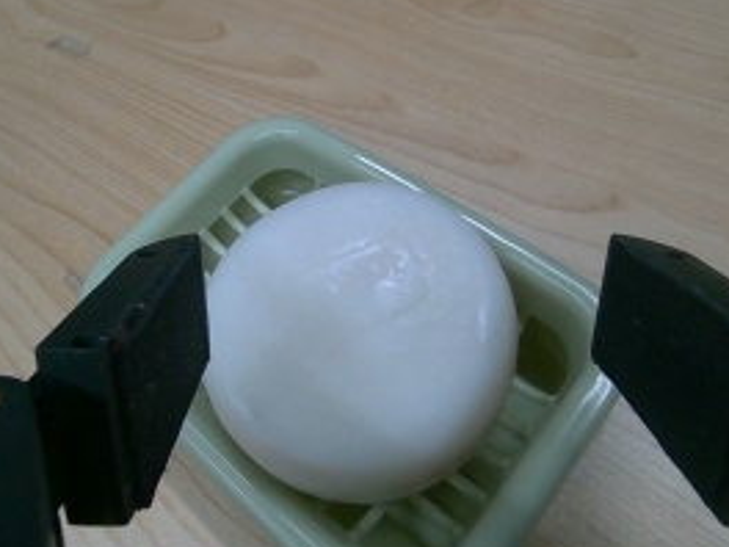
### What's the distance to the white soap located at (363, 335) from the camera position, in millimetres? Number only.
114

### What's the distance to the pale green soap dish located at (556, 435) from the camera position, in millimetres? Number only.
120

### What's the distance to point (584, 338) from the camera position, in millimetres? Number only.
129

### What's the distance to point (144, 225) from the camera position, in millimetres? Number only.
162

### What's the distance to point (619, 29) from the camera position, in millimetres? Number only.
210

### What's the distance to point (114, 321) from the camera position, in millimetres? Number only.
71

